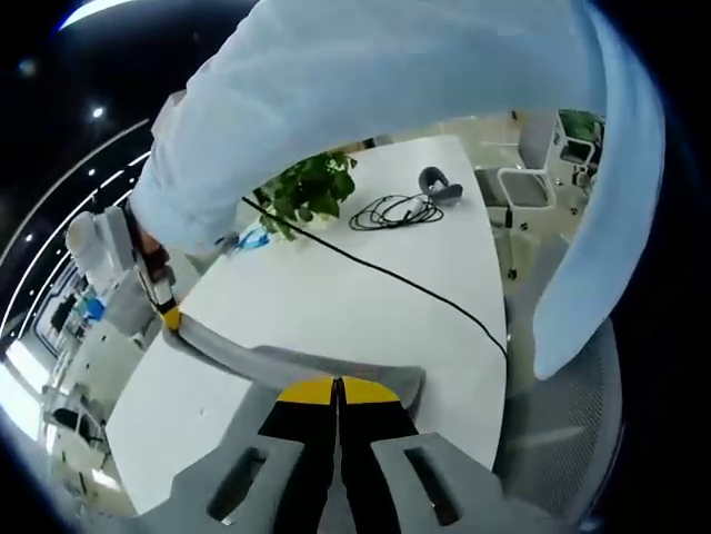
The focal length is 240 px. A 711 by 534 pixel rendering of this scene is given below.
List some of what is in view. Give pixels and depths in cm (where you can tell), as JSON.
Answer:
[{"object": "plant", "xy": [309, 189], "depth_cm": 72.4}, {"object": "cable", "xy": [384, 272]}]

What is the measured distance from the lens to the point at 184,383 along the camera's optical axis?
510 millimetres

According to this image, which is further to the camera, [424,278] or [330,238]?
[330,238]

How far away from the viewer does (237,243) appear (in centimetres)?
105.3

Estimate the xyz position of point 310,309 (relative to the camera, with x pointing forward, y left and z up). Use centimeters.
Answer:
(57.1, 9.2, -9.4)

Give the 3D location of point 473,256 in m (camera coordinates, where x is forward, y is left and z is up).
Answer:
(0.504, -0.299, 0.035)

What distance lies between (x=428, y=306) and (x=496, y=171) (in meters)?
1.454

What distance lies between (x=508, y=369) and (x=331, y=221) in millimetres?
765

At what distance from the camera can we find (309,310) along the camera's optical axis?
1.864ft

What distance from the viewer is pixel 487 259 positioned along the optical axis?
1.578 ft

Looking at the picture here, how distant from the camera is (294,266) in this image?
74.6 centimetres

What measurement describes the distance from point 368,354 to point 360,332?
0.058 metres

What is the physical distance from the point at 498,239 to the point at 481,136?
319.1 cm

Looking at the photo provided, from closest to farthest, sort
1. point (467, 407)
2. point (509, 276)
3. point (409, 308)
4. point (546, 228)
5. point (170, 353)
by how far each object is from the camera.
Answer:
point (467, 407)
point (409, 308)
point (170, 353)
point (509, 276)
point (546, 228)

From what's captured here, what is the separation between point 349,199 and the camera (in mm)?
1005

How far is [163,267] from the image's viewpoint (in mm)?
218

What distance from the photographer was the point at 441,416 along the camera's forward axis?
28.7cm

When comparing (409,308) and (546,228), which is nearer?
(409,308)
